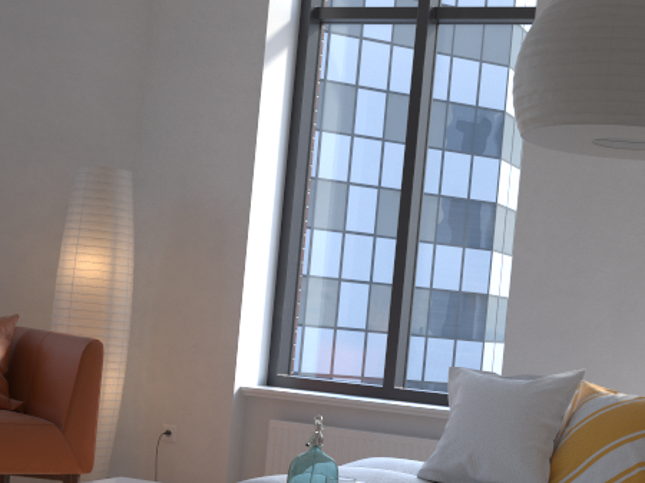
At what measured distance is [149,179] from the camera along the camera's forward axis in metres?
6.32

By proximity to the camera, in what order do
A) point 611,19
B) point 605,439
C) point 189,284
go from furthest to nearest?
point 189,284, point 605,439, point 611,19

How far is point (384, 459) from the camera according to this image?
4.82 m

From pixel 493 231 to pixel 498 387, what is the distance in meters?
1.78

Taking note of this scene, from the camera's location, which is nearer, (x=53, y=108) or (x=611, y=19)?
(x=611, y=19)

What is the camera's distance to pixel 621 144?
347 cm

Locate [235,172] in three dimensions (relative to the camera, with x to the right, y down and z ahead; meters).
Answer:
(-0.41, -0.32, 6.13)

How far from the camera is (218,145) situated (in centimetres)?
619

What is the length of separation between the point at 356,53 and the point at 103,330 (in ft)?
6.22

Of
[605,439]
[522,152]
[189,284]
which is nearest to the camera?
[605,439]

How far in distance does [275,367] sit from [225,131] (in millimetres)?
1184

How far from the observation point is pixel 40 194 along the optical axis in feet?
20.3

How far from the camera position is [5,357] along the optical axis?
17.4 ft

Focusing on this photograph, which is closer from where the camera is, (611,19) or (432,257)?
(611,19)

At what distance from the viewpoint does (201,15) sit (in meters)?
6.29

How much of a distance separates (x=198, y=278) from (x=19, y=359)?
40.9 inches

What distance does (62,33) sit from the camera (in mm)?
6252

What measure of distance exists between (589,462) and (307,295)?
2.56 metres

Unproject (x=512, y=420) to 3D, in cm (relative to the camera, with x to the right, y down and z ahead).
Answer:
(65, 61, 427)

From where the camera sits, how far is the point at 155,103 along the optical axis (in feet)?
20.8

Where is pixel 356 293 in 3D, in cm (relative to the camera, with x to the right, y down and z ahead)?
(17, 26, 633)

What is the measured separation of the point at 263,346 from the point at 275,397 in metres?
0.36

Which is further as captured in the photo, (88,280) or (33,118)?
(33,118)
